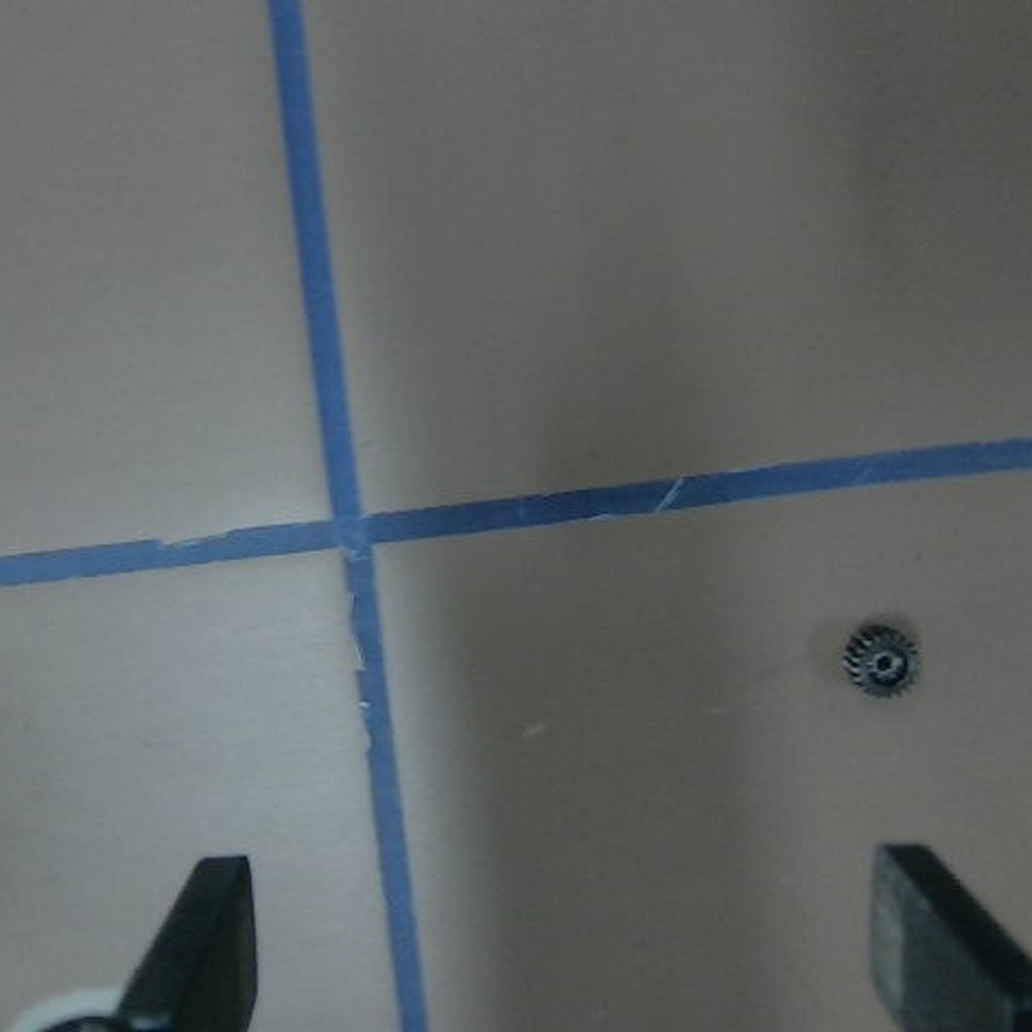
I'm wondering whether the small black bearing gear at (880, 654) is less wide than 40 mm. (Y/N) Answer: Y.
